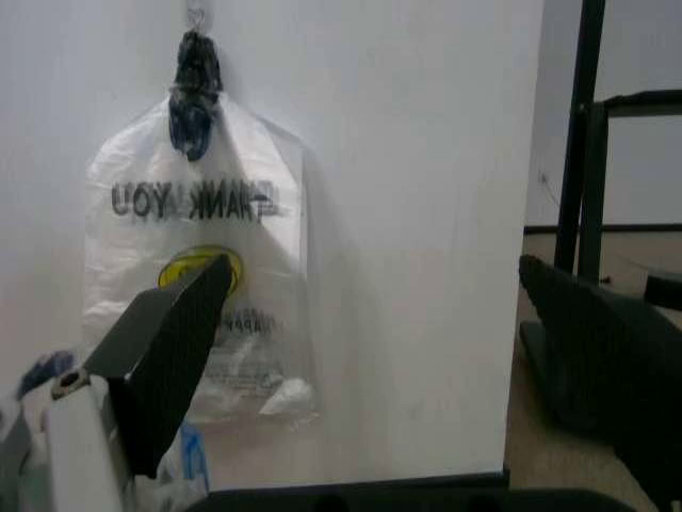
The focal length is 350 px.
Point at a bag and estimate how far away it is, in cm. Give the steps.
Location: (166, 212)
Edge pixels: (85, 261), (305, 253)
Size in pixels = √((305 − 85)² + (261 − 253)²) = 220 px
True size ≈ 31.1 cm
Depth = focal length × true size ÷ size in pixels = 350 × 31.1 ÷ 220 = 49.5 cm
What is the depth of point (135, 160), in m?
0.478
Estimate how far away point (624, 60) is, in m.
2.075
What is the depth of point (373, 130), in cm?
52.9
